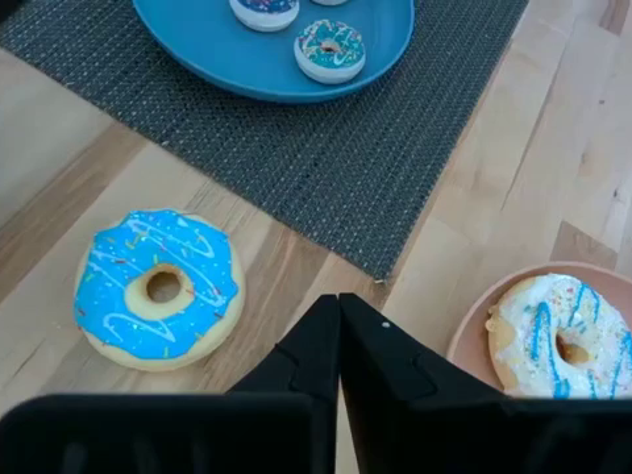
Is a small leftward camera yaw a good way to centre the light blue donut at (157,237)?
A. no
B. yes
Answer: B
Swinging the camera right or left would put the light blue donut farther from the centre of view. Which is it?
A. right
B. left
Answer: A
